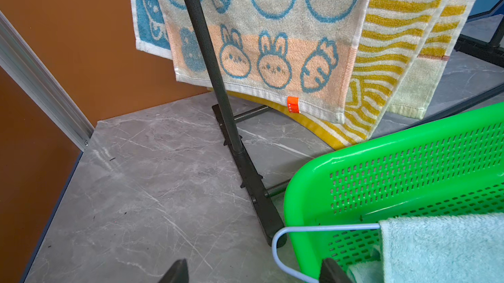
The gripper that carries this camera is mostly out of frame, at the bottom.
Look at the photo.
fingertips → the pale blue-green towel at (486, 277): 23.8 cm
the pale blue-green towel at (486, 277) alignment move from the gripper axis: 20.4 cm to the right, then 10.3 cm down
